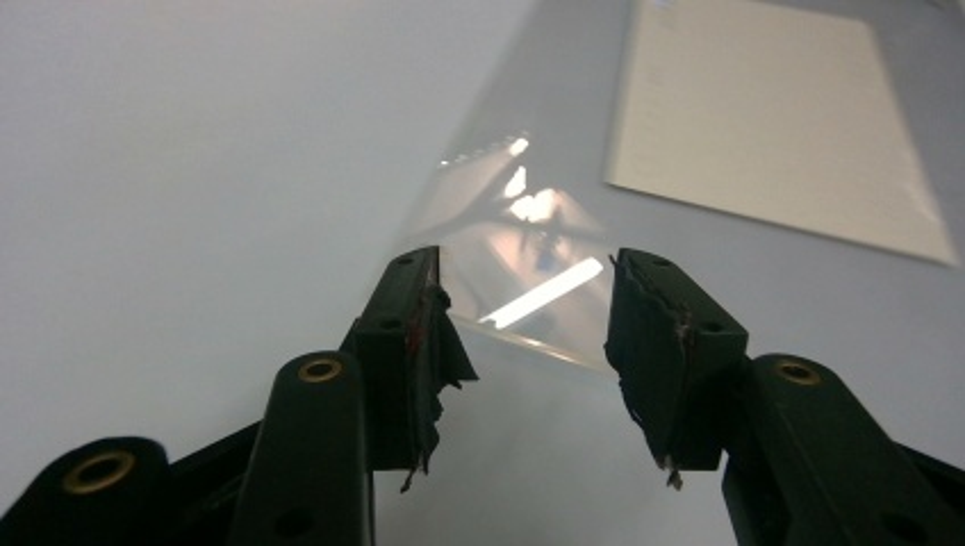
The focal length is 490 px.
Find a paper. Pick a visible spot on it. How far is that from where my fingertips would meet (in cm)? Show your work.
Where the fingertips would meet: pixel (527, 301), depth ≈ 11.2 cm
Paper: pixel (772, 126), depth ≈ 22.6 cm
Ahead = object depth - fingertip depth = 22.6 - 11.2 = 11.4 cm
Right of the fingertips ≈ 12.4 cm
Down from the fingertips ≈ -7.4 cm
Total distance = √(ahead² + right² + down²) = √(11.4² + 12.4² + (-7.4)²) = 18.4 cm
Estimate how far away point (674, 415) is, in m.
0.075
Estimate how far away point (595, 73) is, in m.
0.242
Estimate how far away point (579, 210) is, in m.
0.189
